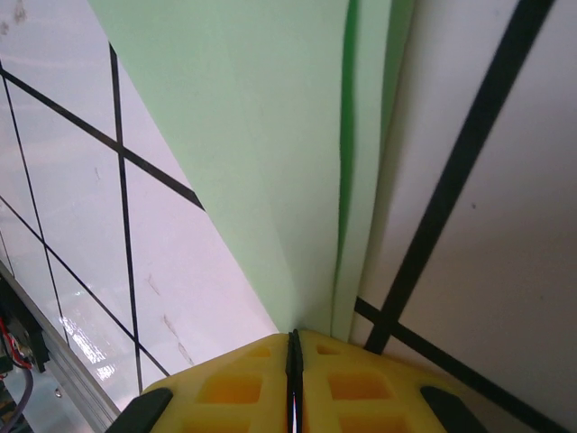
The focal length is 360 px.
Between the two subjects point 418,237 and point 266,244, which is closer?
point 418,237

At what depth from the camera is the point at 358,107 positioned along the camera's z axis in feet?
0.20

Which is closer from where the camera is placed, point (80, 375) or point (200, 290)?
point (200, 290)

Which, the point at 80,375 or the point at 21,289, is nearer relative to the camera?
the point at 80,375

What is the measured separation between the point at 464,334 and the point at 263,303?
51 millimetres

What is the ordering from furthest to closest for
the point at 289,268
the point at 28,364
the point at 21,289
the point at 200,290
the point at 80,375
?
the point at 28,364, the point at 21,289, the point at 80,375, the point at 200,290, the point at 289,268

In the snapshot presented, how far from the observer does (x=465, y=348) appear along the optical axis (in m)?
0.07

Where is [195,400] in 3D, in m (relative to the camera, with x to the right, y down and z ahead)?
(-0.016, 0.031, 0.061)

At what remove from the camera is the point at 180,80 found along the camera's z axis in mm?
87

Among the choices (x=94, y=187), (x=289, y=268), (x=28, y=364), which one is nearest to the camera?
(x=289, y=268)

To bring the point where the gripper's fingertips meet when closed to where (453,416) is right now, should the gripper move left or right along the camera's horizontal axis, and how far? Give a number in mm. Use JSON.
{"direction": "right", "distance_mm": 24}

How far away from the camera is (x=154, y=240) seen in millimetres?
126

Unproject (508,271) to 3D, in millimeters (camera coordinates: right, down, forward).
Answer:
(35, 8, 56)

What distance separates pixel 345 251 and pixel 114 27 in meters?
0.09

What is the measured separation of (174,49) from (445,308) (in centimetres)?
8.2

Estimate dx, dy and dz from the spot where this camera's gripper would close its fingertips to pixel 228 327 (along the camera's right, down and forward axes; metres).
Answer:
(-0.021, 0.000, 0.021)

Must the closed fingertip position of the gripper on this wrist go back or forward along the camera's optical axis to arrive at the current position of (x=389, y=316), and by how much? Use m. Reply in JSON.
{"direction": "back", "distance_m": 0.020}

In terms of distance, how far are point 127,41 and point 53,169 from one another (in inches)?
3.94

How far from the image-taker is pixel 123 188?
12.7cm

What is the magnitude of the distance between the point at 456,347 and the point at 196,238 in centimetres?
7.5

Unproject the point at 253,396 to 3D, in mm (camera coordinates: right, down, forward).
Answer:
(-7, 36, 72)

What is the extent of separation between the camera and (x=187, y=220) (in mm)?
108

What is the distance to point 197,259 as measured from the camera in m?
0.11

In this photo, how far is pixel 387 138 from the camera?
0.199 feet

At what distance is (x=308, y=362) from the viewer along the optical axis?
0.07m

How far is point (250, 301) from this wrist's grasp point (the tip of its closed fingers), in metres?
0.02

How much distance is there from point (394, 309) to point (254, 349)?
0.03 metres
